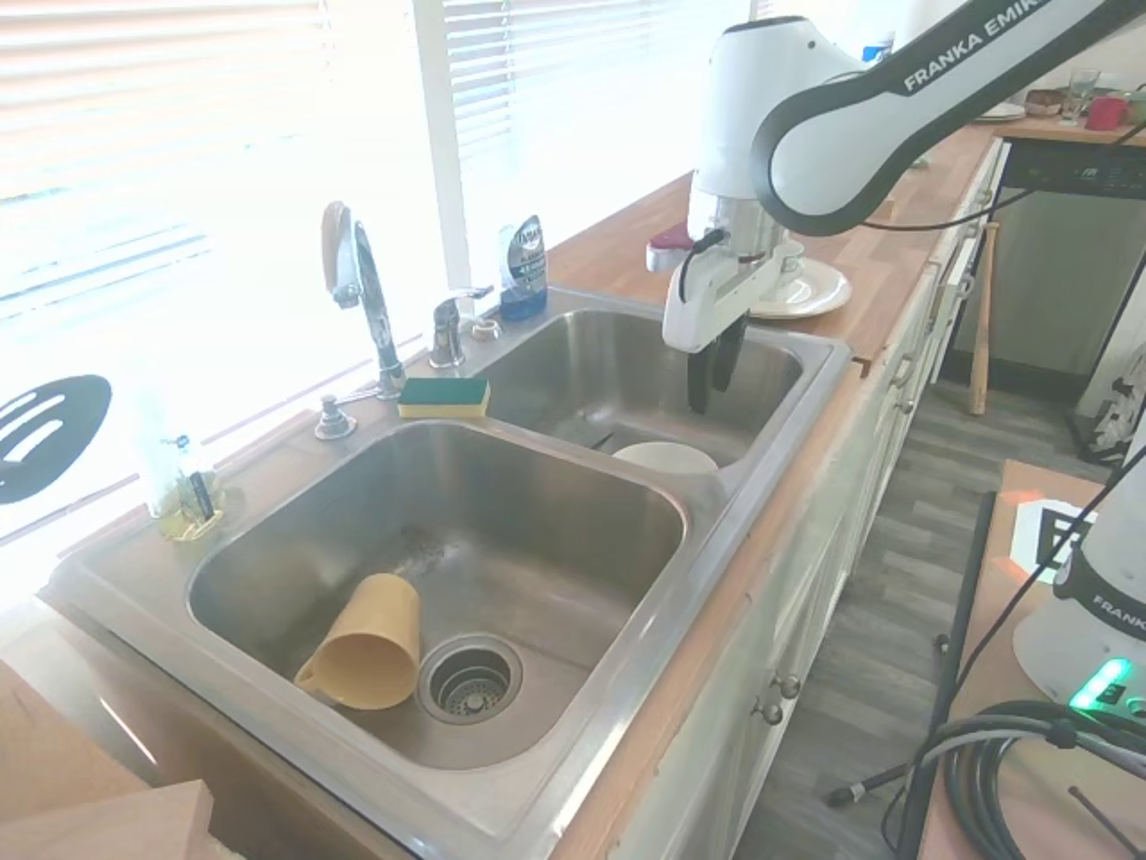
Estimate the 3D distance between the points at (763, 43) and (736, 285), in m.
0.199
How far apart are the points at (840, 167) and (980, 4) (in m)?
0.111
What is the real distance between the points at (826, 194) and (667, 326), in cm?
18.3
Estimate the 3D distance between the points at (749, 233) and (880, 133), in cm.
16.4
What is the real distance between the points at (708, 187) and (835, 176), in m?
0.152
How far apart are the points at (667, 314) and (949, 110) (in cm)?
25.5
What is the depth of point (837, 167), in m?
0.466
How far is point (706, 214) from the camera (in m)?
0.614
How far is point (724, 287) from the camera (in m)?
0.636
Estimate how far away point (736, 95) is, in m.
0.555
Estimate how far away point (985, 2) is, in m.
0.410
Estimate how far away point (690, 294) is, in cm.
59.8
